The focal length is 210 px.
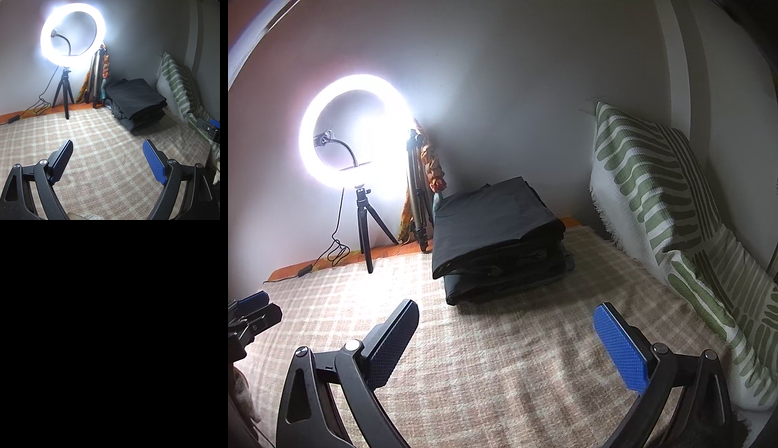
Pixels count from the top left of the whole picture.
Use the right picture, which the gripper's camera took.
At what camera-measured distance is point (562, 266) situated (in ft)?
1.30

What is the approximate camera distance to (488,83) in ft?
1.56

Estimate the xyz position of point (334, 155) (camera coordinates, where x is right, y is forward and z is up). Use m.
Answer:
(-0.386, 0.342, 0.182)

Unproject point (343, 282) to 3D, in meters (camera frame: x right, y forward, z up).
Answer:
(-0.398, 0.405, -0.114)

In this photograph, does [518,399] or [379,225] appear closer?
[518,399]

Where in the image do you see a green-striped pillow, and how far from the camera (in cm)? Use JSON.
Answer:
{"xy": [674, 224], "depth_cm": 42.7}

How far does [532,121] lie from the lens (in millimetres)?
566

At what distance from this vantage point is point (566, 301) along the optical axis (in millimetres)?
371

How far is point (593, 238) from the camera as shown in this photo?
58.4 cm

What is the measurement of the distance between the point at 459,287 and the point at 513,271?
3.92 inches

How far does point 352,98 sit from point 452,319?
0.53 meters

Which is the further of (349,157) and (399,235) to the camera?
(399,235)

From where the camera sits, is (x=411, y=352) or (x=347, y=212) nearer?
(x=411, y=352)

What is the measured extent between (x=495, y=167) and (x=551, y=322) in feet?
1.46

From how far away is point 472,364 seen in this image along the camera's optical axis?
26.2cm

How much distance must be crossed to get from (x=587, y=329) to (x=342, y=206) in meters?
0.64

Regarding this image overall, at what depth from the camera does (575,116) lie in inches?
23.63

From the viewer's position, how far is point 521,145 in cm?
59.0
